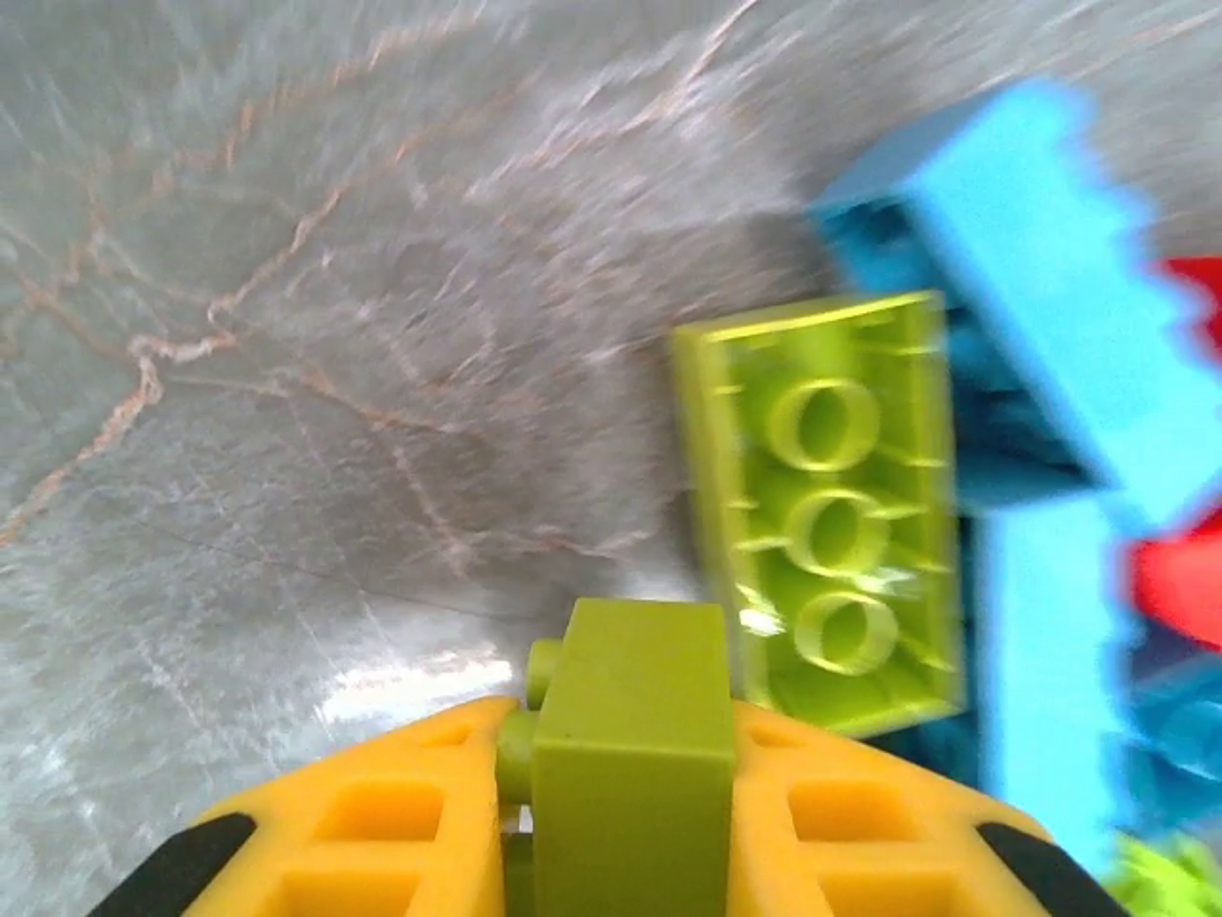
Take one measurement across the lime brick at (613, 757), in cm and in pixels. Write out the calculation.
Physical span ≈ 1.9 cm
Edge pixels: (531, 757), (734, 757)
Span in pixels = 734 − 531 = 203 px
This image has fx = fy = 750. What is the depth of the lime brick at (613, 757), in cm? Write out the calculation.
Distance = focal length × physical span ÷ span in pixels = 750 × 1.9 ÷ 203 = 7.0 cm
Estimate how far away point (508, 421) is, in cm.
11.9
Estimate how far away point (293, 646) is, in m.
0.121
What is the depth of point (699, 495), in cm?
12.3
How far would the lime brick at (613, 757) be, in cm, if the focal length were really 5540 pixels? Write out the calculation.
Distance = focal length × physical span ÷ span in pixels = 5540 × 1.9 ÷ 203 = 51.9 cm
